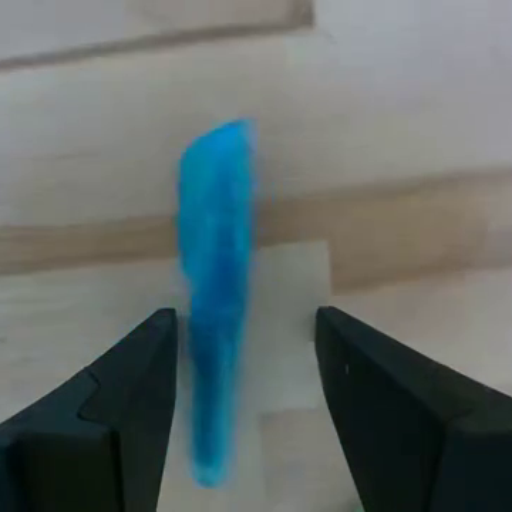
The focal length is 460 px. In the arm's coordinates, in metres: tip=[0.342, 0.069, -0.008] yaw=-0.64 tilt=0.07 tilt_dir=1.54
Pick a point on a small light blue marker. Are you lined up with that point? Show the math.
Small light blue marker: at (215, 290)
Where the gripper would land: (256, 329)
Error right in the image ≈ -0.010 m
Error up in the image ≈ 0.011 m
Image right, in the arm's axes = (cos(yaw), sin(yaw)) = (cos(-0.64), sin(-0.64)) = (0.802, -0.597)
Image up, in the arm's axes = (-sin(yaw), cos(yaw)) = (0.597, 0.802)
Move = error right · image right + error up · image up = -0.010 · (0.802, -0.597) + 0.011 · (0.597, 0.802) = (-0.001, 0.015) m
New position = tip + move = (0.342, 0.069) + (-0.001, 0.015) = (0.341, 0.084) m
Distance to move = √((-0.001)² + 0.015²) = 0.015 m
Lined up (within 0.02 m)? 0.015 < 0.02, so yes
